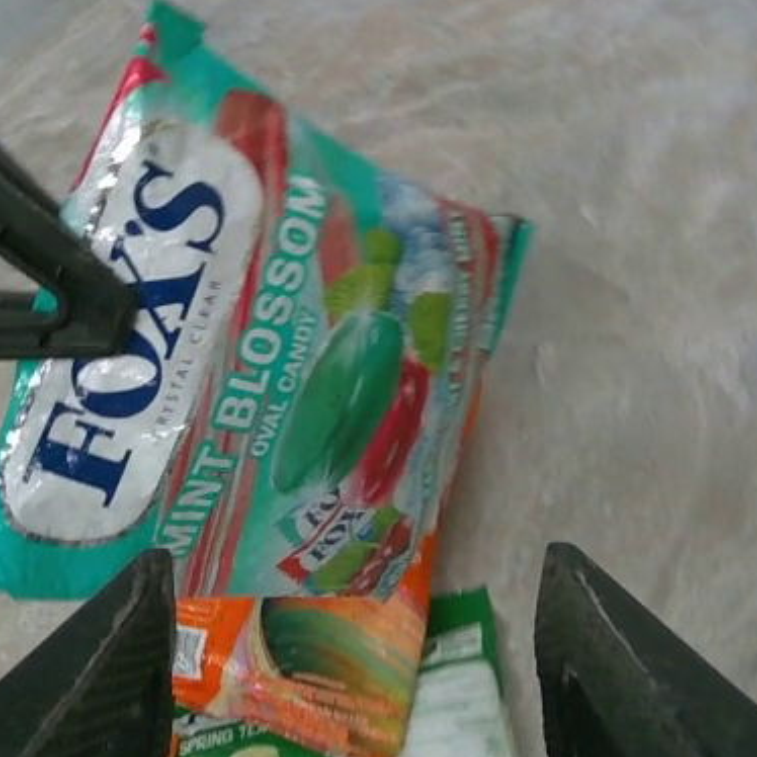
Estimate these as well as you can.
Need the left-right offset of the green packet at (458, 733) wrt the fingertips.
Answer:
Approximately 3.4 cm right.
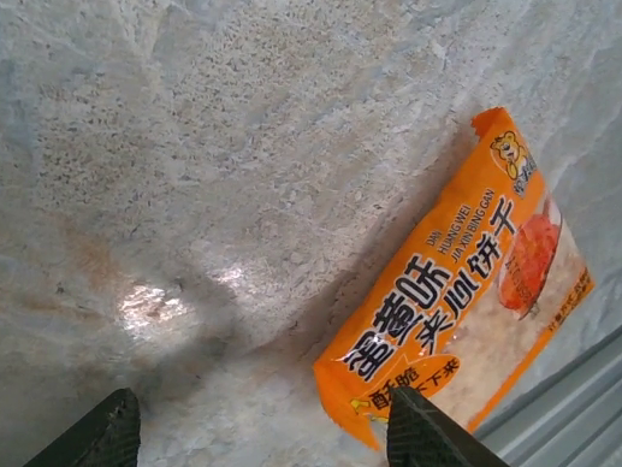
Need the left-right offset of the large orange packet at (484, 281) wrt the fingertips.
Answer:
Approximately 6.0 cm right.
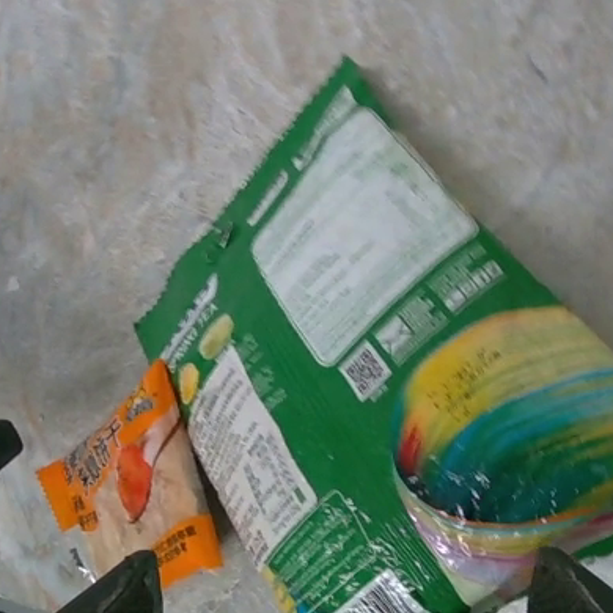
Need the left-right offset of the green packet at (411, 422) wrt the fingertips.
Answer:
Approximately 1.6 cm right.
